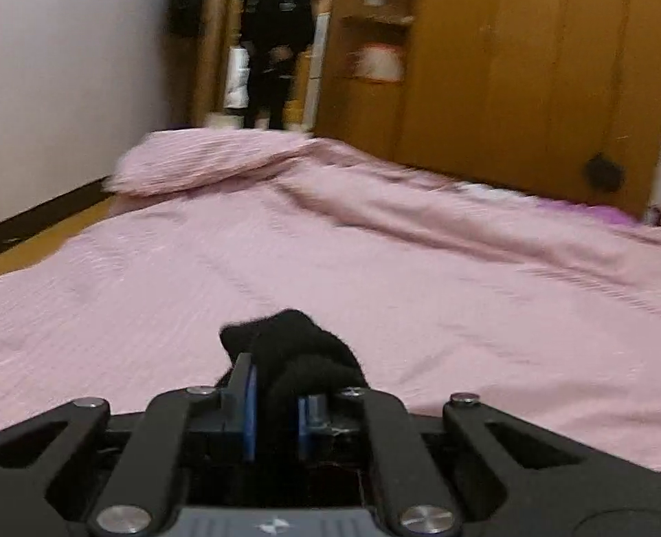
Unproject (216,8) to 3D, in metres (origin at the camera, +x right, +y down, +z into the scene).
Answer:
(-0.601, -1.430, 2.519)

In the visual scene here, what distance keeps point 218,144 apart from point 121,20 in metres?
1.701

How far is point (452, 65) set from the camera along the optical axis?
8.640ft

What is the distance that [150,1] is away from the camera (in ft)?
7.925

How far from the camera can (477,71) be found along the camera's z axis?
2627mm

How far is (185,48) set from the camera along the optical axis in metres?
3.033

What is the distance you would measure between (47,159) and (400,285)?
1.760 meters

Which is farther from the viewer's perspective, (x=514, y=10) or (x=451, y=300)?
(x=514, y=10)

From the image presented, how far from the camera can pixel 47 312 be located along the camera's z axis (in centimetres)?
51.2

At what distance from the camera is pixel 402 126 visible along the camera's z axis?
277.8 cm

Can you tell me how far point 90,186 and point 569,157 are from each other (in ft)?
8.591

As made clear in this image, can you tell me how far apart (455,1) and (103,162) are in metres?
2.080

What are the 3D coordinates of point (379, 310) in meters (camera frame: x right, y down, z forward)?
(0.065, 0.055, 0.673)

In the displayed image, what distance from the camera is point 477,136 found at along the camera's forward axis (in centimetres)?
274.6

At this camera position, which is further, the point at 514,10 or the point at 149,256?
the point at 514,10

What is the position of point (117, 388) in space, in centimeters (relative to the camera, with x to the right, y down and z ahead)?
(-18.8, 10.8, 42.1)

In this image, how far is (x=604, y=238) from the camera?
44.31 inches

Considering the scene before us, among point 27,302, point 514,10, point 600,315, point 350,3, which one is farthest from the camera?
point 350,3

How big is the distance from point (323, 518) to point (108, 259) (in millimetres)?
678

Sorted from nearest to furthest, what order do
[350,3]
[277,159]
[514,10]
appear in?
1. [277,159]
2. [514,10]
3. [350,3]

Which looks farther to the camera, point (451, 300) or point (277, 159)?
point (277, 159)

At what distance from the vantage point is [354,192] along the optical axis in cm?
102.6

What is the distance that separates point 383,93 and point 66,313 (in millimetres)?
2608
